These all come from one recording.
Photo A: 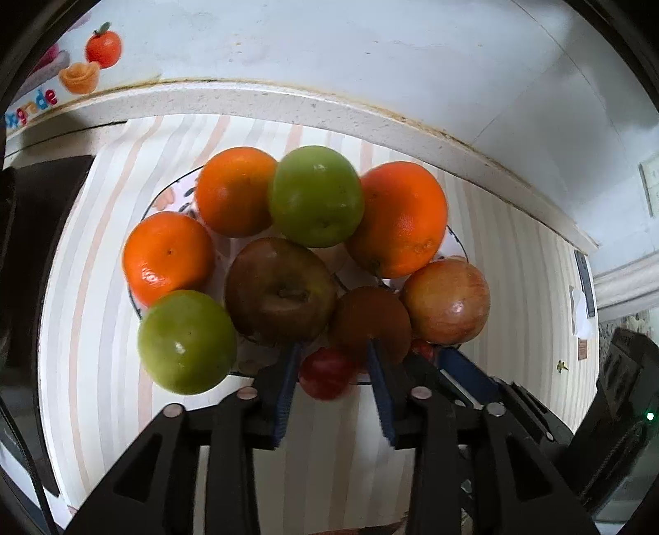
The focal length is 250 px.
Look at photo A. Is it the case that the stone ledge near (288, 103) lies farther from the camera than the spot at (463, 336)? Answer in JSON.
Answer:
{"result": true}
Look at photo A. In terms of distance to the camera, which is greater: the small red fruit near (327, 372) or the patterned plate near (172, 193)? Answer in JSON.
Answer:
{"result": "patterned plate"}
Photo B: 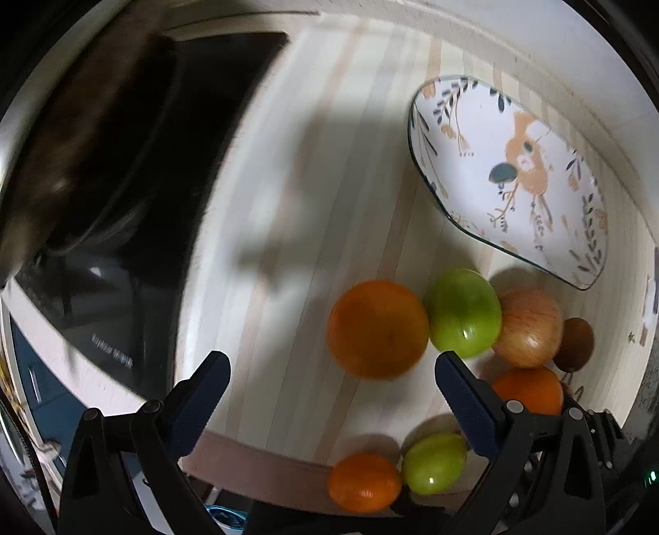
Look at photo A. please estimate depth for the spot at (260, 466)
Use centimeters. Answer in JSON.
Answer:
{"result_cm": 14.5}
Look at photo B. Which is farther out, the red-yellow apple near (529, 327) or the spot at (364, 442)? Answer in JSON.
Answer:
{"result": "spot at (364, 442)"}
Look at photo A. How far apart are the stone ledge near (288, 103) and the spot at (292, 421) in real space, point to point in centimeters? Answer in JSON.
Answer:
{"result_cm": 28.6}
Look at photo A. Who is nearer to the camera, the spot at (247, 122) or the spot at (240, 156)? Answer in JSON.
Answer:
{"result": "spot at (240, 156)"}
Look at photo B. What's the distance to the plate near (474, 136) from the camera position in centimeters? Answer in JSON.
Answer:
{"result_cm": 15.1}
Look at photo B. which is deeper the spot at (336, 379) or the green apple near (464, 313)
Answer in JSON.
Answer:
{"result": "spot at (336, 379)"}
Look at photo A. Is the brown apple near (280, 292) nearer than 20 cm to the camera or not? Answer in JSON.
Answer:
{"result": true}
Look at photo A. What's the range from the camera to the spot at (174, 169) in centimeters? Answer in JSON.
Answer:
{"result_cm": 18.7}
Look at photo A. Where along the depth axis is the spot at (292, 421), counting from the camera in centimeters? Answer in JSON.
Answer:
{"result_cm": 16.2}
